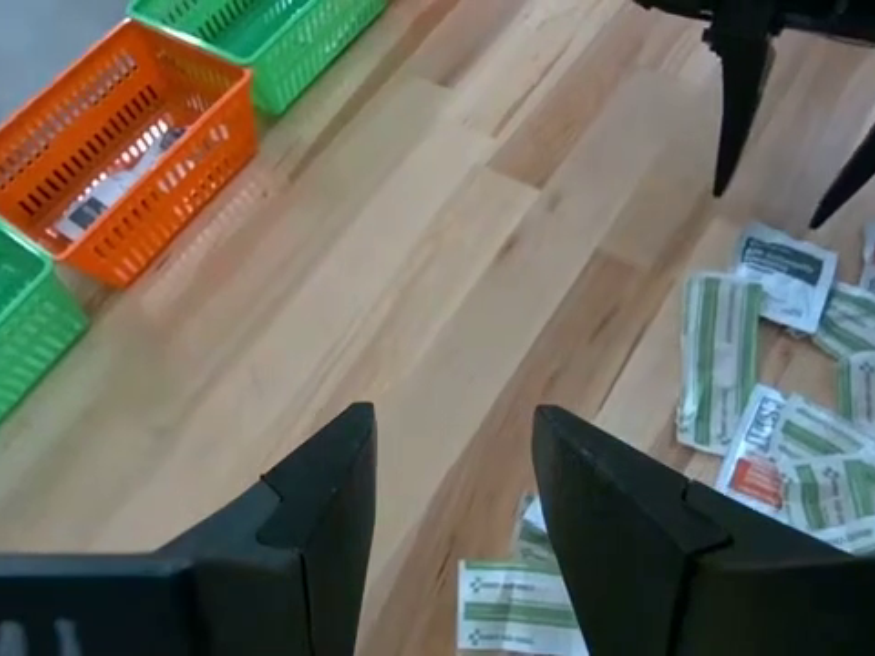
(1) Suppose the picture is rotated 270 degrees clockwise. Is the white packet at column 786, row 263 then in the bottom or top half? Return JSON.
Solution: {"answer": "top"}
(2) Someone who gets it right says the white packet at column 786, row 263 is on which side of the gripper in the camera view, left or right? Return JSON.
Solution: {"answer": "right"}
